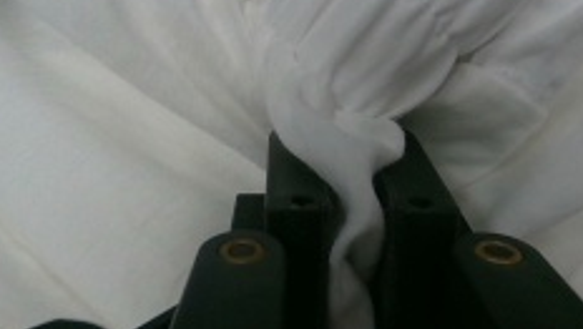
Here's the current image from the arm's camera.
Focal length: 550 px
- Estimate depth: the surface at (x=59, y=239).
- 12.9 cm
- quick q: the surface at (x=343, y=292) farther from cam than the surface at (x=154, y=109)? (yes/no)
- No
- What is the distance between the camera and the surface at (x=167, y=207)?
- 12.7 cm
- 5 cm: is the surface at (x=207, y=38) farther than that from the camera? (yes/no)
- Yes
- The surface at (x=61, y=247) is how far from the camera?
- 12.8 cm
- If I'm looking through this camera, how far away is the surface at (x=581, y=99)?
- 13.0 cm
